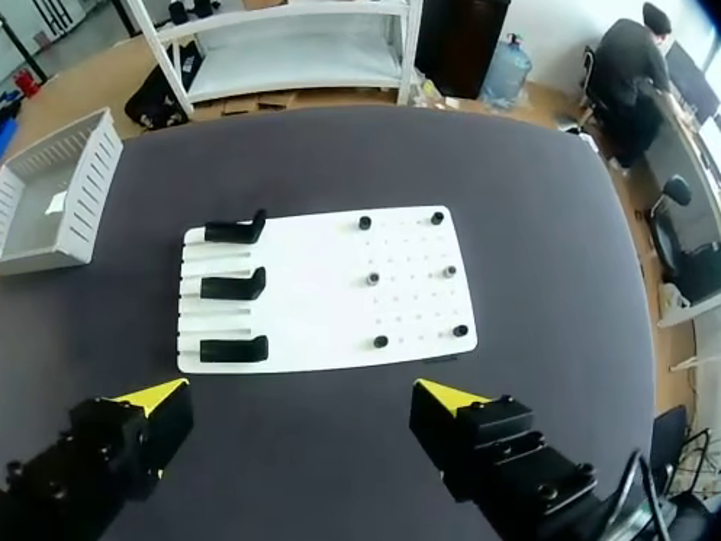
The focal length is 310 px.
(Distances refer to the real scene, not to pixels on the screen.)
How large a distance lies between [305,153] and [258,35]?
1671 mm

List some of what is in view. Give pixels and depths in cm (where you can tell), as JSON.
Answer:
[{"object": "board", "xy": [330, 271], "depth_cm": 30.0}, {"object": "box", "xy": [47, 208]}]

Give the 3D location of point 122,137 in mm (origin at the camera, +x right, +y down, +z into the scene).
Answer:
(-1379, -834, 1298)

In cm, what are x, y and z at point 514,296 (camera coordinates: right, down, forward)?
(17.3, 2.7, 31.2)

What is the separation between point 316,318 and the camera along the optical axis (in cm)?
28.3

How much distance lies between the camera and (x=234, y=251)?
29.9cm

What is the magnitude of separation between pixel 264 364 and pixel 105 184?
0.35 metres

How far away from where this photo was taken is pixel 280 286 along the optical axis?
29.0 centimetres

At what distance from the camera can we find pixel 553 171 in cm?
38.8

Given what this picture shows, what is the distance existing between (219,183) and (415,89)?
137.9cm

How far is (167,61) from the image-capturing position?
0.95 m

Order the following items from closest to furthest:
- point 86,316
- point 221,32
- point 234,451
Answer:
point 234,451
point 86,316
point 221,32

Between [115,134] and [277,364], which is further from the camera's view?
[115,134]

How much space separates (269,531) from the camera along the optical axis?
208 mm

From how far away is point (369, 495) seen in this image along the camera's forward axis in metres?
0.23

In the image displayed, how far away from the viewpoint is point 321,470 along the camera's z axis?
0.24m

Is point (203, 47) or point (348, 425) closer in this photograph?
point (348, 425)

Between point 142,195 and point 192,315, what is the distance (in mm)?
196
